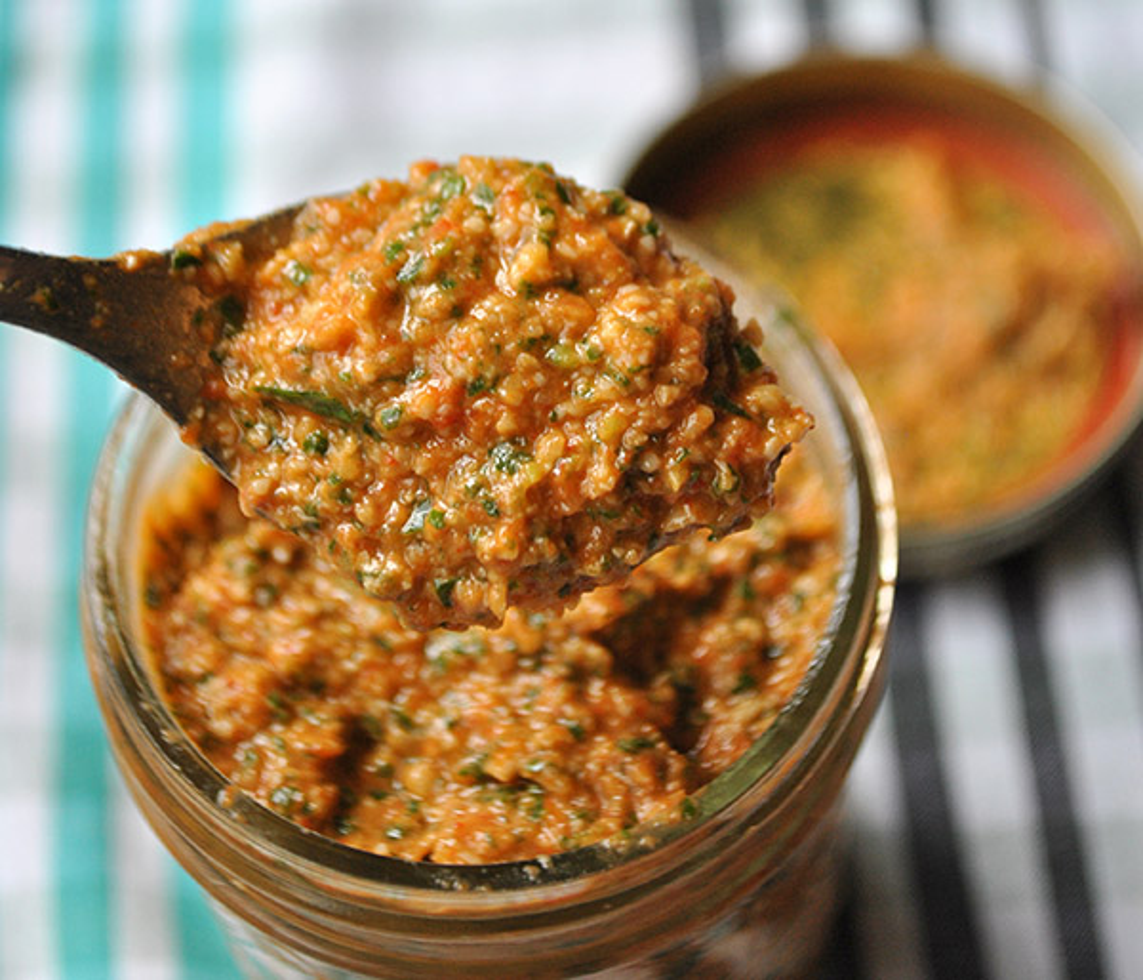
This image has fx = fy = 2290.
Does the glass mason jar at pixel column 562, row 898 surpass 0.036 m in width? Return a boolean.
Answer:
True
The jar rim at pixel column 587, row 862 — how wide is it in reality? Measure in m. Digits only.
Answer:
0.073
Length of the straight line joining the green herb fleck at pixel column 311, row 403 and the glass mason jar at pixel column 562, row 898? Measure in m. Digits only.
Answer:
0.049
Depth to the glass mason jar at pixel column 562, row 898, please. Measure in m. Digits only.
Answer:
0.203
What depth does the camera see the green herb fleck at pixel column 311, row 403 at? Measure in m. Digits only.
Answer:
0.205
